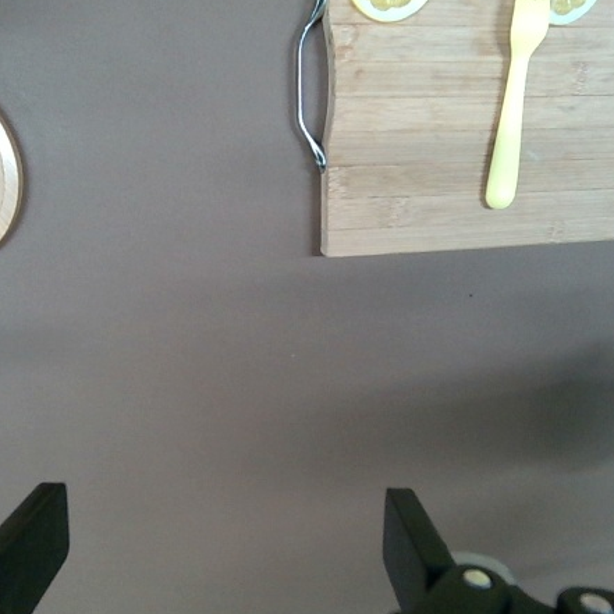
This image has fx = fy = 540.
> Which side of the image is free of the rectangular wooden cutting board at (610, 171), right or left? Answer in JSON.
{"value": "left"}
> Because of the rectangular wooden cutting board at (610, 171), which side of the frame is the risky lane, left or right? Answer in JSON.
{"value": "right"}
